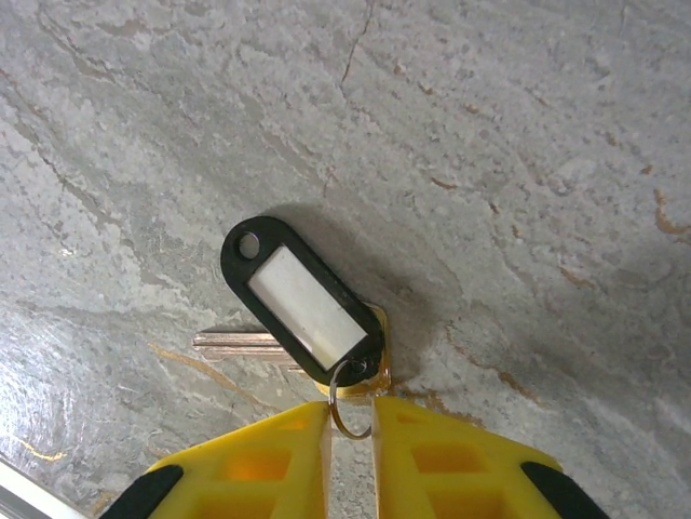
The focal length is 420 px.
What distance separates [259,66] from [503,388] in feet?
0.312

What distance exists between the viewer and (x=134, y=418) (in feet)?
0.400

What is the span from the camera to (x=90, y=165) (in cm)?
11.3

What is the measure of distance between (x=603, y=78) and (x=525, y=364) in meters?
0.063

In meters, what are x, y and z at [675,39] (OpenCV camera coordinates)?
(0.064, -0.043, 0.081)

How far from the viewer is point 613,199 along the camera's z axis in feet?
0.287

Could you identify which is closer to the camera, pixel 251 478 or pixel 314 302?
pixel 251 478

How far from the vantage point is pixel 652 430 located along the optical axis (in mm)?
92

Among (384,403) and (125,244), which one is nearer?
(384,403)

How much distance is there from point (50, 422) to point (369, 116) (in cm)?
13.1

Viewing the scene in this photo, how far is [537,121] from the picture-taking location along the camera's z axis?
88 millimetres

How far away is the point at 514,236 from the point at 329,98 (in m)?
0.052

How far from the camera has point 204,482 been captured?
61 millimetres

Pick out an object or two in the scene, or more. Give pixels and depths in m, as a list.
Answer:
- grey marble tabletop (518, 141): 0.090 m

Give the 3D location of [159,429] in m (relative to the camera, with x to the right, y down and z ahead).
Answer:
(-0.054, 0.049, 0.121)

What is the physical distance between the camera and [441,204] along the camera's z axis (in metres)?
0.095

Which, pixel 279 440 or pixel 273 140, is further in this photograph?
pixel 273 140

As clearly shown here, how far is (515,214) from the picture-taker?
0.092 m
